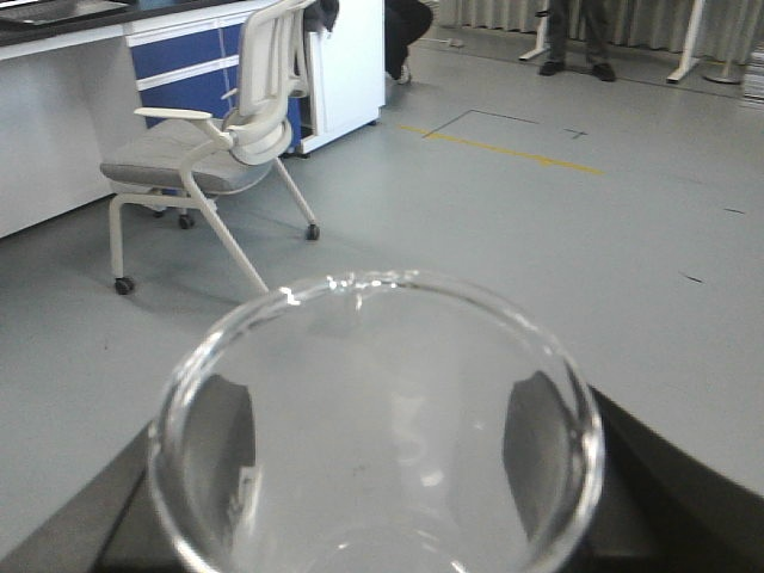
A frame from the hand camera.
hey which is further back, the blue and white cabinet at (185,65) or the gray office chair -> the blue and white cabinet
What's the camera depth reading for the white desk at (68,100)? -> 220.7 cm
